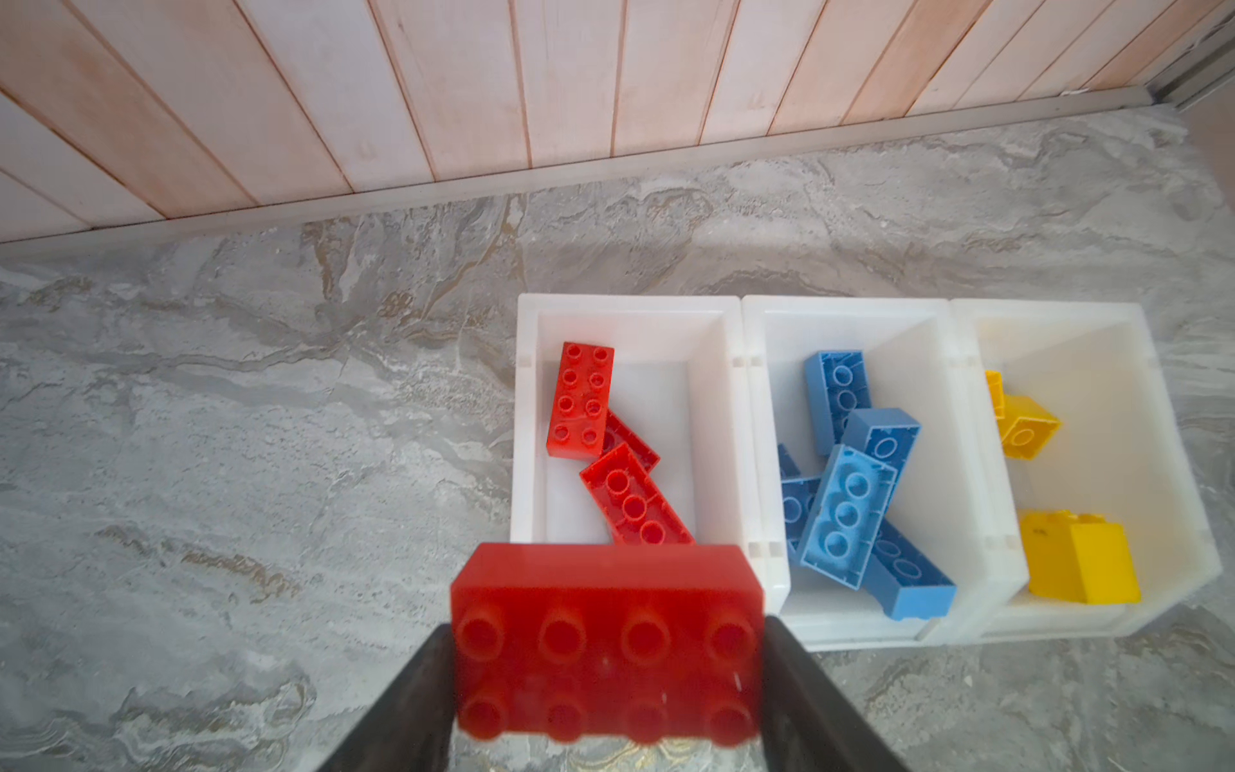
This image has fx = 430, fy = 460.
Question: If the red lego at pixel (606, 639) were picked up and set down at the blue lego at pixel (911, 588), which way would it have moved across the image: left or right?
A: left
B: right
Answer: B

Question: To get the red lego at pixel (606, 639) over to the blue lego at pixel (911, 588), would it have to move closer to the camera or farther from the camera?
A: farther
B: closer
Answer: A

